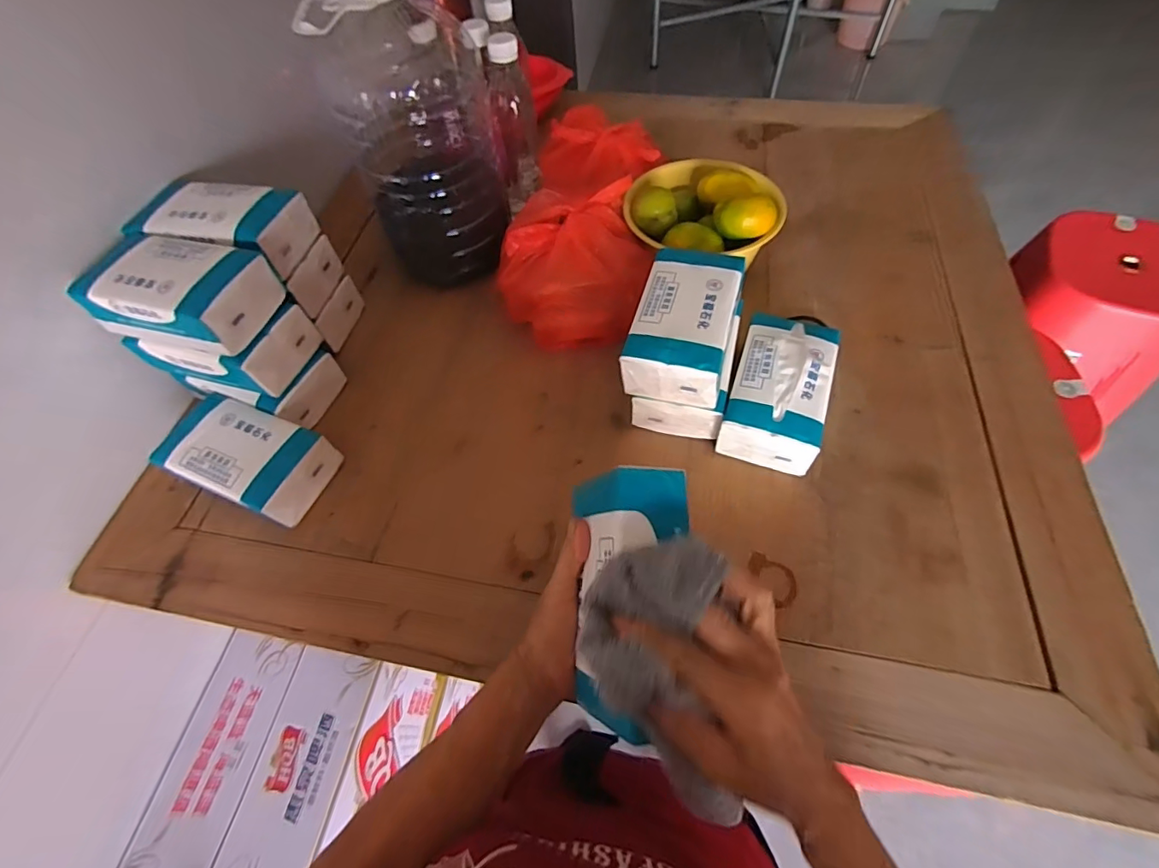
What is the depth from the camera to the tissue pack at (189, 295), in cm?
49.1
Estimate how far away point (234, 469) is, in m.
0.491
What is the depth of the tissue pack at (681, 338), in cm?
49.5
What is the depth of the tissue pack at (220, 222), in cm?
53.7
